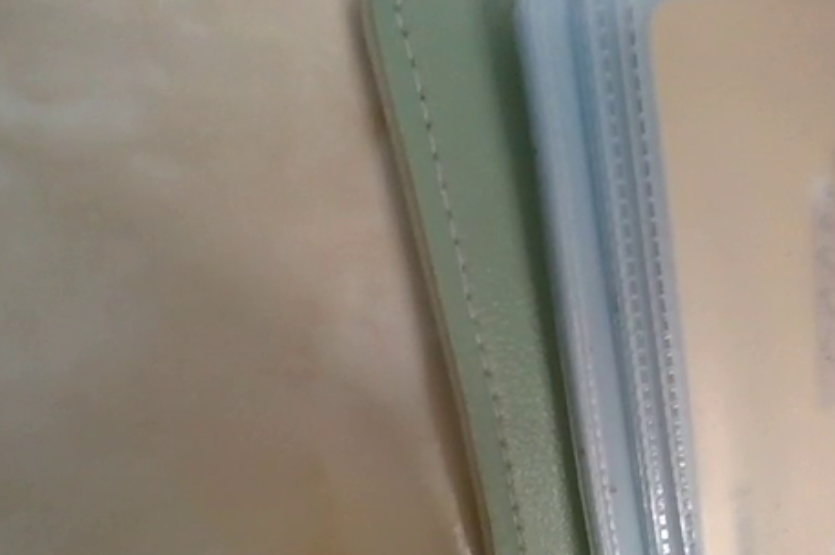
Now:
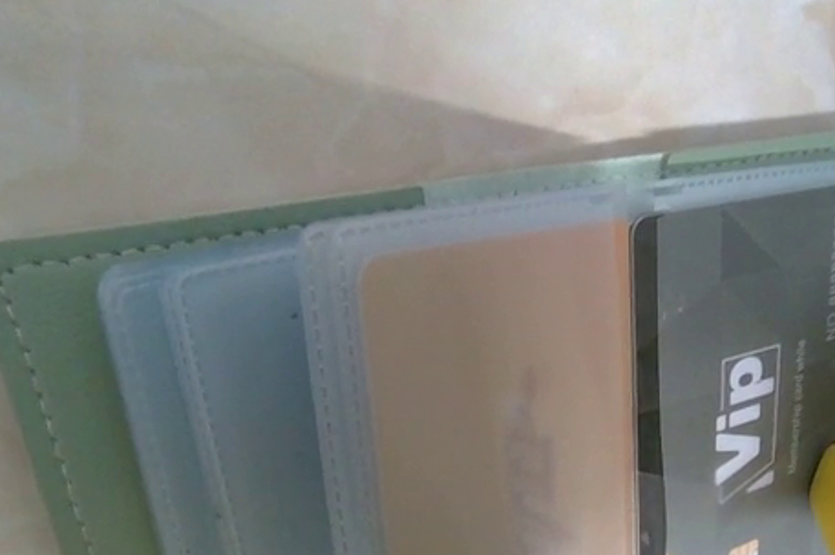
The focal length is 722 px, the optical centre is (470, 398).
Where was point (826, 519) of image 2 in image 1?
out of view
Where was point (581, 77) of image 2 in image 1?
out of view
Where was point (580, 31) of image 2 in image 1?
out of view
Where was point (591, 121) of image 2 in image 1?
out of view
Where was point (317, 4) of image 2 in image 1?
out of view
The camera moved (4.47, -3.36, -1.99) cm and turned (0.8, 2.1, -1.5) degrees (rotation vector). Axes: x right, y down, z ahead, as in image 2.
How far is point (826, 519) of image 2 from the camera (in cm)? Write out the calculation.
In image 1: out of view, so can't triangulate
Depth ~ 14.5 cm
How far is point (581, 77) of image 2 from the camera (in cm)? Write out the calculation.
In image 1: out of view, so can't triangulate
Depth ~ 11.5 cm
